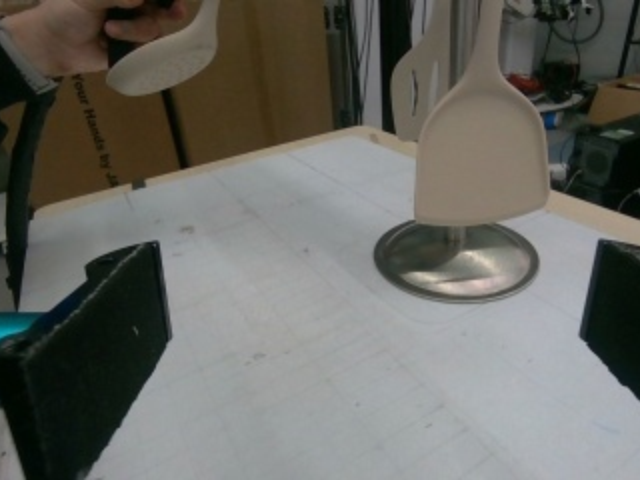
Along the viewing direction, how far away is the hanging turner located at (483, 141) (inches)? Its depth is about 12.0 inches.
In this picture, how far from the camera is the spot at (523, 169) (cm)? It's about 30.7 centimeters away.
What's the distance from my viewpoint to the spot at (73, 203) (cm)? Its depth is about 62.4 centimeters.
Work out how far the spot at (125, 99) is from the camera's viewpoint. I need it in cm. Roughly 179.6 centimeters from the viewpoint.
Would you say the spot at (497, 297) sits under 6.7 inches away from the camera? no
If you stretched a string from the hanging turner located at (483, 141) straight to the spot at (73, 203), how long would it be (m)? Just about 0.566 meters.
